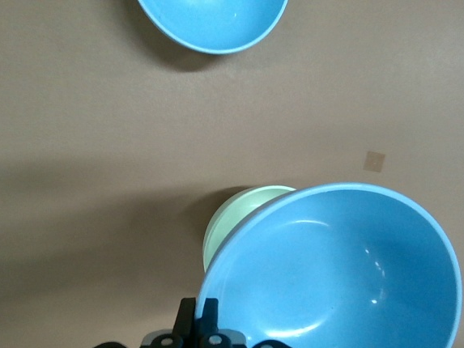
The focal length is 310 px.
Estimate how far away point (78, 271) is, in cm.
31.2
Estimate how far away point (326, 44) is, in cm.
33.9
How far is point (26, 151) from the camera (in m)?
0.273
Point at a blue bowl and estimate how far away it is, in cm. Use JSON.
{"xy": [342, 271], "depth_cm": 18.4}
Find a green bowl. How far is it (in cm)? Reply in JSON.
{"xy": [239, 205], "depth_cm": 28.3}
